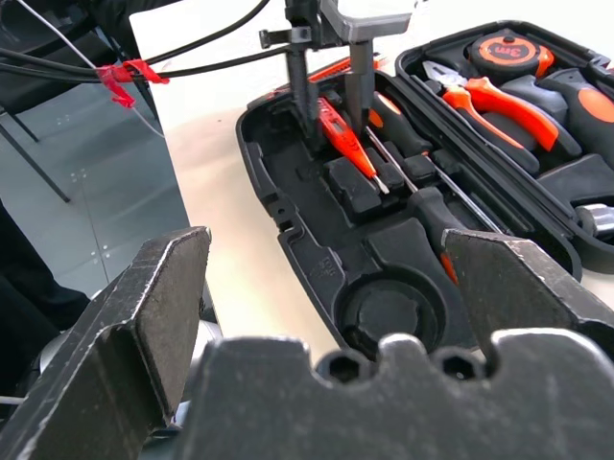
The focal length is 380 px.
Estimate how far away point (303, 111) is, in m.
0.263
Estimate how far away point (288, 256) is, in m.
0.199
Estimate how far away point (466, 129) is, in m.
0.251
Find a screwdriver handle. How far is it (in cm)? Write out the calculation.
Pixel: (389, 124)
Edge pixels: (386, 137), (406, 118)
Apparent size = sqrt((406 - 386)**2 + (137 - 118)**2) = 28 px
Real size ~ 2.0 cm
Distance = focal length * real size / apparent size = 380 * 2.0 / 28 = 27.1 cm
